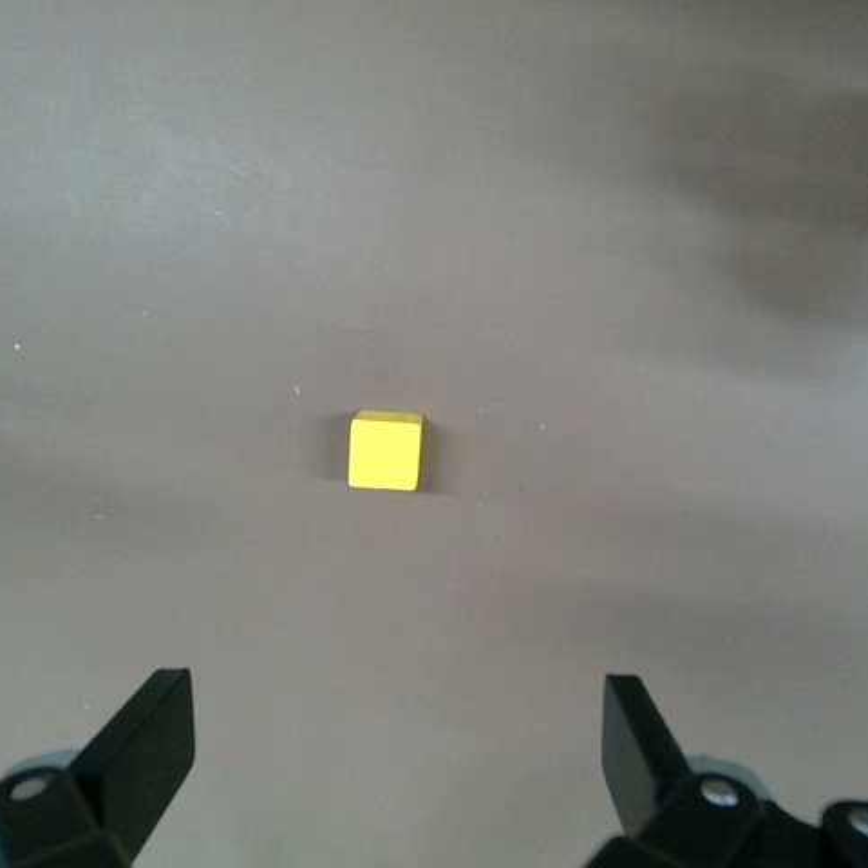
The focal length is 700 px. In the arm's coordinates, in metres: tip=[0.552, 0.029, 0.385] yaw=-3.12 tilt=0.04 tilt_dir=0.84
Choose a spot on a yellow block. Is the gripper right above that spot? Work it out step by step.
Yellow block: pixel (384, 438)
Spot straight below the gripper: (446, 440)
Gap right in the picture ~ -0.044 m
Gap up in the picture ~ 0.009 m
Picture right, in the arm's axes = (cos(yaw), sin(yaw)) = (cos(-3.12), sin(-3.12)) = (-1.000, -0.022)
Picture up, in the arm's axes = (-sin(yaw), cos(yaw)) = (0.022, -1.000)
Move = gap right * picture right + gap up * picture up = -0.044 * (-1.000, -0.022) + 0.009 * (0.022, -1.000) = (0.044, -0.008) m
Goal = tip + move = (0.552, 0.029) + (0.044, -0.008) = (0.596, 0.021) m
Length of the move = sqrt(0.044**2 + (-0.008)**2) = 0.045 m
Lined up (within 0.02 m)? 0.045 >= 0.02, so no
